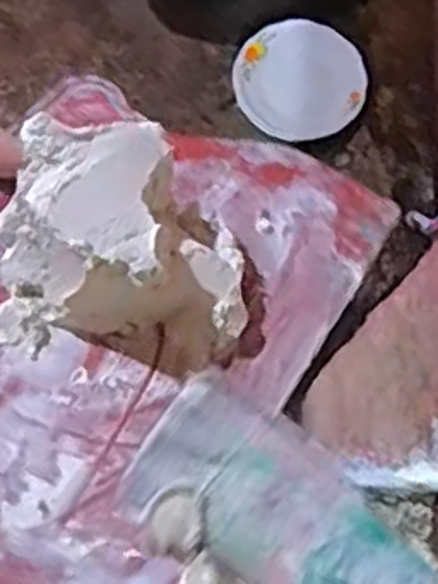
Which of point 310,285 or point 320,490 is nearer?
point 320,490

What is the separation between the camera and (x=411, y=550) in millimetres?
289

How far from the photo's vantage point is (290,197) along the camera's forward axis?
0.370 metres

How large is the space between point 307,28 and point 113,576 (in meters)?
1.380

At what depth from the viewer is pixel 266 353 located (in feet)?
1.074

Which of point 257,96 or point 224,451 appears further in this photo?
point 257,96

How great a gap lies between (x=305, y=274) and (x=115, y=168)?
0.085 metres

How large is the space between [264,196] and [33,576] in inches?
6.56

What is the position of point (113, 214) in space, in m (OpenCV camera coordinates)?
(-0.033, -0.024, 0.298)

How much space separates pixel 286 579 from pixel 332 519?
0.072 feet

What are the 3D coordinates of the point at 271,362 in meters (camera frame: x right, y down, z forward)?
(0.017, 0.023, 0.325)

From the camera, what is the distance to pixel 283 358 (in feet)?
1.074

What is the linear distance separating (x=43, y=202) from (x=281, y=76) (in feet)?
4.246

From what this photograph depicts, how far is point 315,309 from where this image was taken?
340mm

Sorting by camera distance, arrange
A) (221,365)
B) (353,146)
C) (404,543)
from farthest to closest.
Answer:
(353,146)
(221,365)
(404,543)

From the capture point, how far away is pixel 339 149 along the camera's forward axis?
5.003ft

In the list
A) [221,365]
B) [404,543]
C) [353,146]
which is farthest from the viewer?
[353,146]

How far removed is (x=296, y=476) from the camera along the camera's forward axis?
0.959ft

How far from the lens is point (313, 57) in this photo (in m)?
1.531

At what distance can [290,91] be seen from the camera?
1525mm

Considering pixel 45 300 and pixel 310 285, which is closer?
pixel 45 300

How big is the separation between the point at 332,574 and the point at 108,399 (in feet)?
0.274

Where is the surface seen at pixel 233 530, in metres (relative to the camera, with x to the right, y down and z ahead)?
(0.004, 0.068, 0.285)
